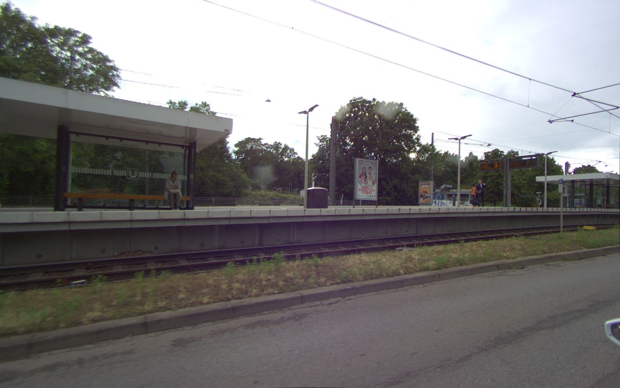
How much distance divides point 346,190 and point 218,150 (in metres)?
23.6

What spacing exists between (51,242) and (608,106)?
23449 millimetres

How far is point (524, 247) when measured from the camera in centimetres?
864

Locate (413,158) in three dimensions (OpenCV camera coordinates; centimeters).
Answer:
(1456, -525, 4590)

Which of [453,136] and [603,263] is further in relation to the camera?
[453,136]

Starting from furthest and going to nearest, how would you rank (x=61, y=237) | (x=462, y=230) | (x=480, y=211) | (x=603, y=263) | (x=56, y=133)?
(x=480, y=211), (x=462, y=230), (x=56, y=133), (x=603, y=263), (x=61, y=237)

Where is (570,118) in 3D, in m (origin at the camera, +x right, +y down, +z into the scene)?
(14.20, -4.14, 17.52)

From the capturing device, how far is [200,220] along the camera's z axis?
27.9ft

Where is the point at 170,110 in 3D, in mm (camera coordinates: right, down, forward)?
(-3766, -2203, 8446)

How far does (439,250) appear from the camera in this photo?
7723mm

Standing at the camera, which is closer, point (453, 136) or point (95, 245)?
point (95, 245)

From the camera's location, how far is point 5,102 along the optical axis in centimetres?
704

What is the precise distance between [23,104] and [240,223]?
18.8ft

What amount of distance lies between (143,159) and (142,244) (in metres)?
42.0

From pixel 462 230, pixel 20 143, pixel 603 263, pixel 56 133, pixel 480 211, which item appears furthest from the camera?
pixel 20 143

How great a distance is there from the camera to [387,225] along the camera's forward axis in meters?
13.0

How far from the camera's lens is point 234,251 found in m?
8.21

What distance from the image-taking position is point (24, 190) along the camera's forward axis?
2494 cm

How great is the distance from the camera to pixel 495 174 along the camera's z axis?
61020mm

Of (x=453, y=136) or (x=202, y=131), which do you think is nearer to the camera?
(x=202, y=131)

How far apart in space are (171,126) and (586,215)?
28.3 m

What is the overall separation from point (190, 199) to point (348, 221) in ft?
18.5

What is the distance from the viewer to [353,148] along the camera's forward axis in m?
43.5
